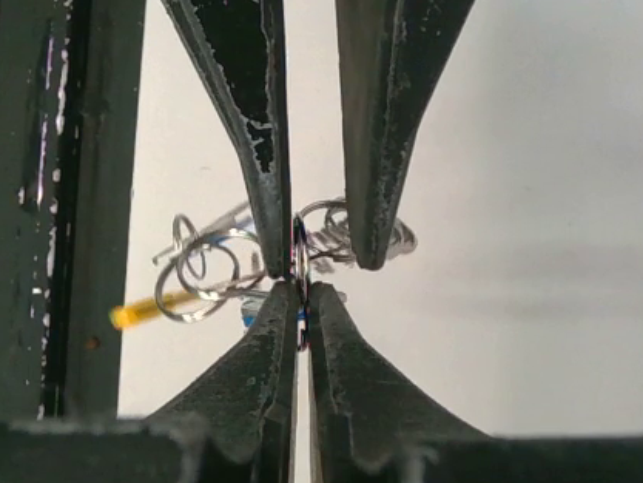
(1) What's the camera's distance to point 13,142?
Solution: 0.364 meters
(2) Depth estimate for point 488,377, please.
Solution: 0.393 meters
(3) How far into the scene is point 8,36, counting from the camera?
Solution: 0.363 meters
